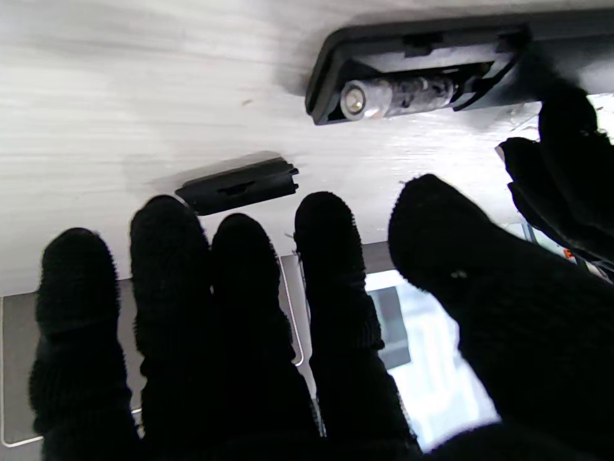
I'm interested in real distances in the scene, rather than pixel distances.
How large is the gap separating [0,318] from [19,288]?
6.3cm

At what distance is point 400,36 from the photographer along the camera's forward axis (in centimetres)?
9.5

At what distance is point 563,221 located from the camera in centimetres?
14.5

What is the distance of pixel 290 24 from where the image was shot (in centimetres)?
8.7

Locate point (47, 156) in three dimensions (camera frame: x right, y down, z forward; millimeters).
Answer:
(-91, -26, 116)

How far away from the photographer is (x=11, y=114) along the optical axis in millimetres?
91

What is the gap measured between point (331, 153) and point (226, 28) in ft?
0.32

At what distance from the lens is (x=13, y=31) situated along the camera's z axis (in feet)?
0.22

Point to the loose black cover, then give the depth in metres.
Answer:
[237,186], 0.173 metres

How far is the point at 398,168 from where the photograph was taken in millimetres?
227

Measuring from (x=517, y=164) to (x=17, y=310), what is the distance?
450mm

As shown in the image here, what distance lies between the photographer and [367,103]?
10.0 centimetres

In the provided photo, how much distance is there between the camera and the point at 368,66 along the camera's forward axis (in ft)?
0.32

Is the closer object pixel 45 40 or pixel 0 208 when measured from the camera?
pixel 45 40

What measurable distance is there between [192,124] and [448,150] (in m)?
0.16

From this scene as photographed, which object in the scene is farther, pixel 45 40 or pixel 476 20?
pixel 476 20

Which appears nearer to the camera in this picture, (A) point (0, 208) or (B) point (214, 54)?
(B) point (214, 54)

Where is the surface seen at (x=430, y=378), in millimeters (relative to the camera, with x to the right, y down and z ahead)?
(206, 246, 597)
